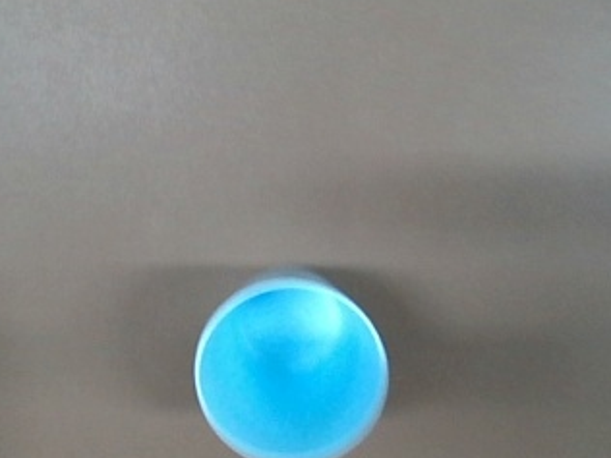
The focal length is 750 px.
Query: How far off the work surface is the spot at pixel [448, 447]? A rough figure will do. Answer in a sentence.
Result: Relative to the work surface, the height of the spot at pixel [448, 447] is 0 cm.
